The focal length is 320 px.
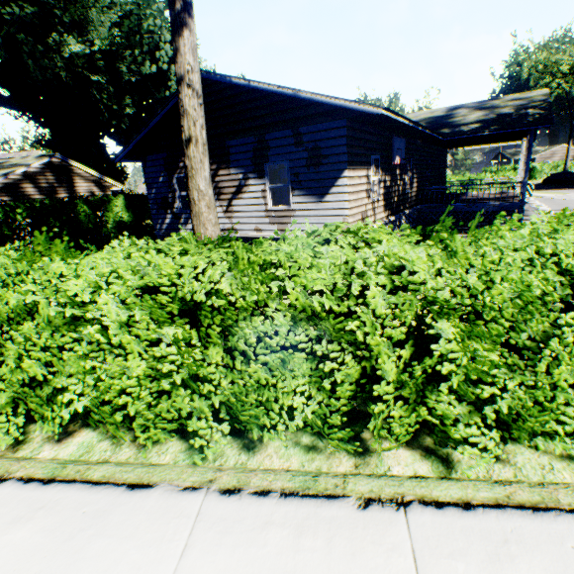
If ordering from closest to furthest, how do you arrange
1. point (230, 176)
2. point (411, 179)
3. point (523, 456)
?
point (523, 456) → point (230, 176) → point (411, 179)

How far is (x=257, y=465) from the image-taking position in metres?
3.37

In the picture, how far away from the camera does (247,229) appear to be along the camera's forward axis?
1243cm

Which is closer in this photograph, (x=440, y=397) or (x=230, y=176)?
(x=440, y=397)

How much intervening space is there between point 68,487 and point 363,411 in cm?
325

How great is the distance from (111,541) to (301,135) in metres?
10.3

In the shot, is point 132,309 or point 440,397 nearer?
point 440,397

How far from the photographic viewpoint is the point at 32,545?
2.72 metres

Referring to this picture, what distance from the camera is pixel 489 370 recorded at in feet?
8.61

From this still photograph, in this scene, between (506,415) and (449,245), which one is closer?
(449,245)

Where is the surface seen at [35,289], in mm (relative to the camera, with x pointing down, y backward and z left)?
(22, -3290, 2553)

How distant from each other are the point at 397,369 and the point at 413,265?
107 cm

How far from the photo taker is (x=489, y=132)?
14716mm

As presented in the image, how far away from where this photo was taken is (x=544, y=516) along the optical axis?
2.51 metres

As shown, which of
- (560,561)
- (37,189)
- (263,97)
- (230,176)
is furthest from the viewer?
(37,189)

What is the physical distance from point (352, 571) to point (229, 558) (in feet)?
3.07

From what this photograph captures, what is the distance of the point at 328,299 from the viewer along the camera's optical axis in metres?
2.72

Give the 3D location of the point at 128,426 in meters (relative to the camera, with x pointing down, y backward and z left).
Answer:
(1.78, -4.15, 2.04)

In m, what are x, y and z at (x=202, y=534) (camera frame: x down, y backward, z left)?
(2.04, -2.66, 0.70)

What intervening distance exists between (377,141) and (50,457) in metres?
12.2

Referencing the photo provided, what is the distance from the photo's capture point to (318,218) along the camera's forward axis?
10584 millimetres

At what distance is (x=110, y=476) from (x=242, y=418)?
151 centimetres

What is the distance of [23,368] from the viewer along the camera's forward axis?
11.5ft
